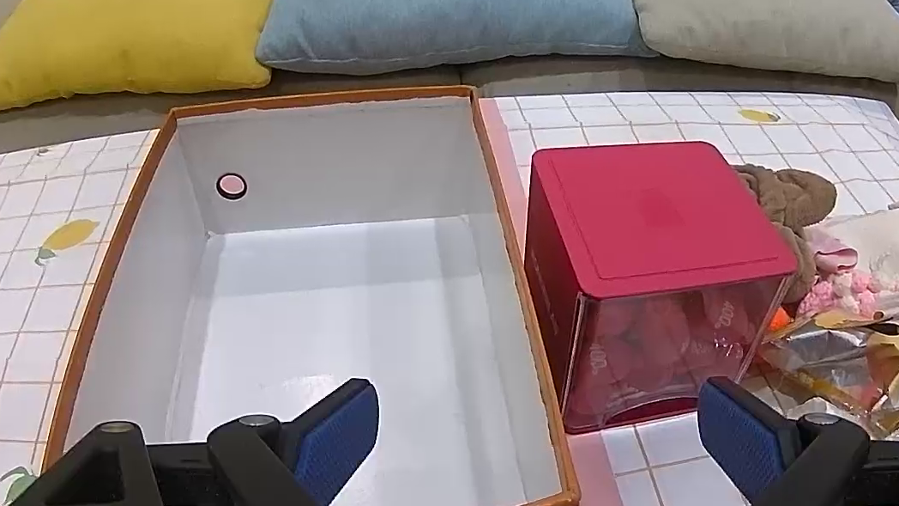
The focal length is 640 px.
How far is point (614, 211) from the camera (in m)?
0.34
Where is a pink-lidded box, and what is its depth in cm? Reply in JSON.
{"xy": [655, 265], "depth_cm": 31.8}
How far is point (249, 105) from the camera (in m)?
0.41
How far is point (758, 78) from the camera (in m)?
0.80
